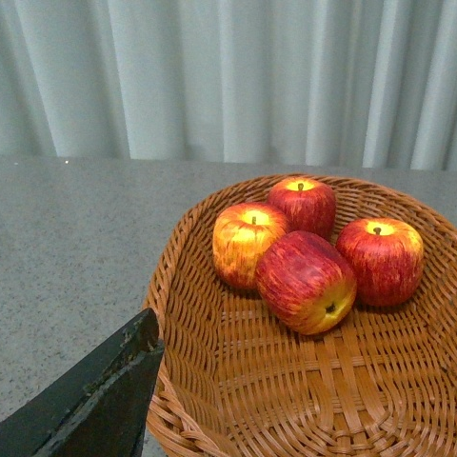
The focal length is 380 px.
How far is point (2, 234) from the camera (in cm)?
43.5
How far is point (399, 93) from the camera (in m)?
0.61
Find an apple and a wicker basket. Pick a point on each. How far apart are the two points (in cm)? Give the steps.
Apple: pixel (306, 280), depth ≈ 25.4 cm
Wicker basket: pixel (387, 385), depth ≈ 25.0 cm
Offset in the image plane ≈ 8.8 cm
Depth offset = 25.4 - 25.0 = 0.4 cm
Distance = √(offset in the image plane² + depth offset²) = √(8.8² + 0.4²) = 8.8 cm
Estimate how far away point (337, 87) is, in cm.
60.8
